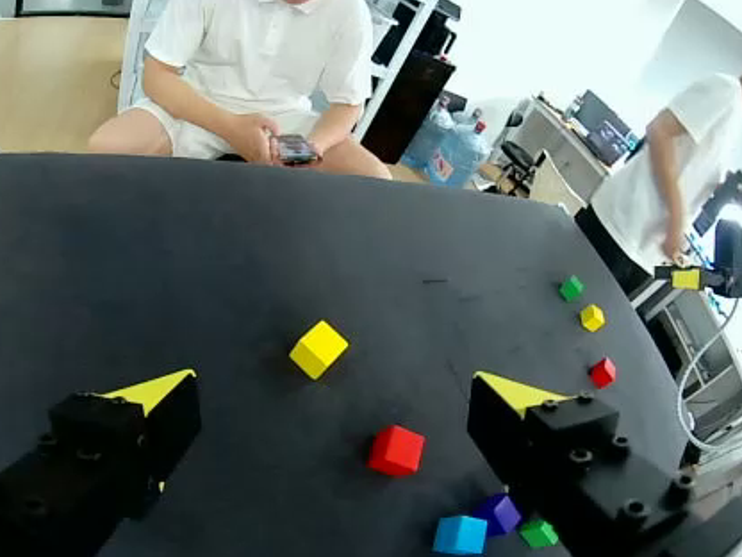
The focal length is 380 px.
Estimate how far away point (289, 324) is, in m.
0.322
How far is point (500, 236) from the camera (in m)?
0.594
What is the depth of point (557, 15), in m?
2.093
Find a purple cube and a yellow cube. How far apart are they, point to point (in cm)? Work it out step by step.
Purple cube: at (503, 513), depth ≈ 23.0 cm
Yellow cube: at (316, 349), depth ≈ 28.2 cm
Offset across the image ≈ 21.4 cm
Depth offset = 28.2 - 23.0 = 5.2 cm
Distance = sqrt(offset across the image^2 + depth offset^2) = sqrt(21.4^2 + 5.2^2) = 22.0 cm
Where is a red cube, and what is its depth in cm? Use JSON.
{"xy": [396, 452], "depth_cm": 24.5}
